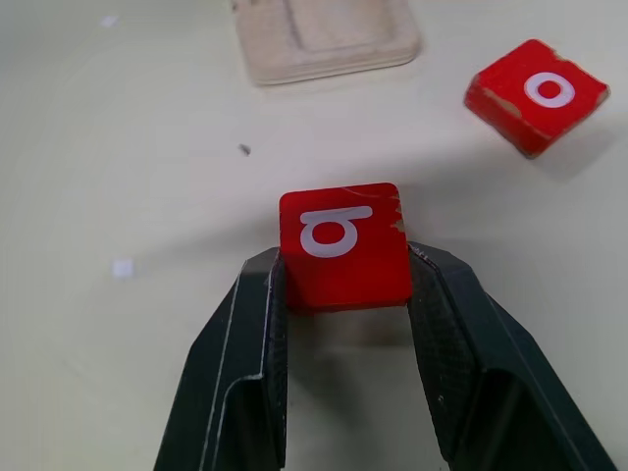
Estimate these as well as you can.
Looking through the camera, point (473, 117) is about 119 mm away.
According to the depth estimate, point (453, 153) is 114 mm from the camera.
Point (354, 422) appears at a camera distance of 85 mm.
